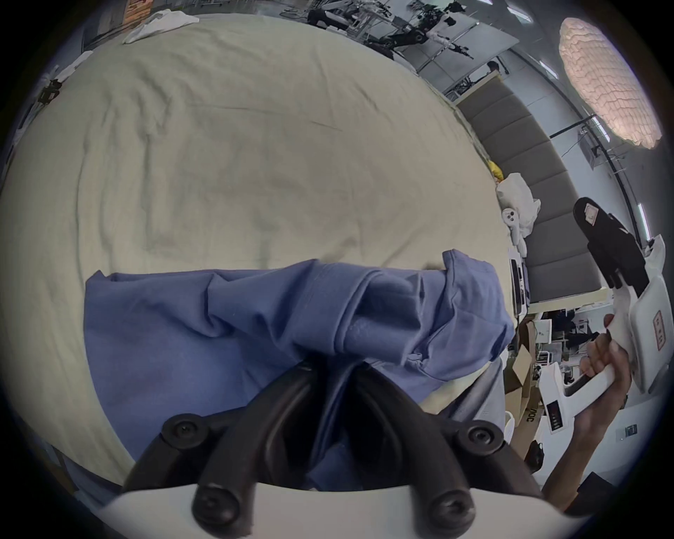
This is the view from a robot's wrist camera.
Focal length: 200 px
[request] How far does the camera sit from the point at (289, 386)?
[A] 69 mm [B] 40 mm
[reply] A
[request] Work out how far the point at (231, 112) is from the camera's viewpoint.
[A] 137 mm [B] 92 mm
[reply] A
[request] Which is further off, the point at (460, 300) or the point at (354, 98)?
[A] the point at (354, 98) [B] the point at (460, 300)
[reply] A
